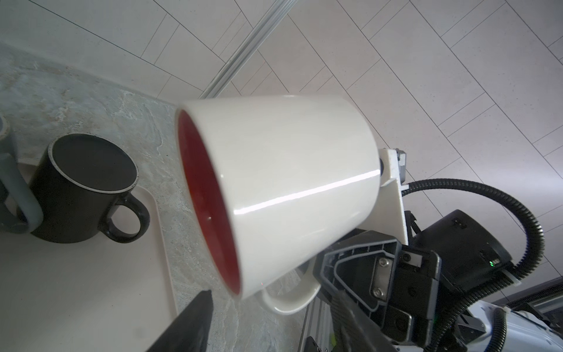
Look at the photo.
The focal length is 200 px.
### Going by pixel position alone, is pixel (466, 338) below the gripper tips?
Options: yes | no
yes

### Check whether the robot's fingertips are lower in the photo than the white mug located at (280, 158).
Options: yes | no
yes

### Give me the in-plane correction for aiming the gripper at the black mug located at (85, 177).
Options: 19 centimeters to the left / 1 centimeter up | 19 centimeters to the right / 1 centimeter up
19 centimeters to the left / 1 centimeter up

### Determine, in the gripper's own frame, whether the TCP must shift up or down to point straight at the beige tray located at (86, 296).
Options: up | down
down

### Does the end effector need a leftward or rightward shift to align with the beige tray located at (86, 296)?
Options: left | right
left

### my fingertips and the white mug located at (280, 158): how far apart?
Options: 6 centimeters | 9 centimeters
6 centimeters

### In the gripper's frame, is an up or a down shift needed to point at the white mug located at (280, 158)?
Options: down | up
up

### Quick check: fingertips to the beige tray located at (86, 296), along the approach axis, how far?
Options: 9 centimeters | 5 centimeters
9 centimeters

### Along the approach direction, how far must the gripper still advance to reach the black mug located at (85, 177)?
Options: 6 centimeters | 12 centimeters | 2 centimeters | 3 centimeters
12 centimeters

